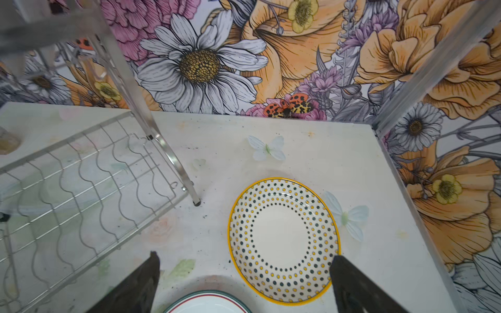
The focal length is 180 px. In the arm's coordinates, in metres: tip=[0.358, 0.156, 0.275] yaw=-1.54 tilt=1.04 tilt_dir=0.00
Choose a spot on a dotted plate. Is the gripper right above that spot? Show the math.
Dotted plate: at (283, 241)
Where the gripper would land: (238, 278)
Offset right in the picture ≈ 0.087 m
Offset up in the picture ≈ 0.058 m
Picture right, in the arm's axes = (cos(yaw), sin(yaw)) = (cos(-1.54), sin(-1.54)) = (0.031, -1.000)
Picture up, in the arm's axes = (-sin(yaw), cos(yaw)) = (1.000, 0.031)
Move = offset right * picture right + offset up * picture up = 0.087 * (0.031, -1.000) + 0.058 * (1.000, 0.031) = (0.061, -0.085) m
New position = tip + move = (0.358, 0.156) + (0.061, -0.085) = (0.419, 0.071) m
Distance to move = sqrt(0.061^2 + (-0.085)^2) = 0.105 m
Lined up (within 0.02 m)? 0.105 >= 0.02, so no
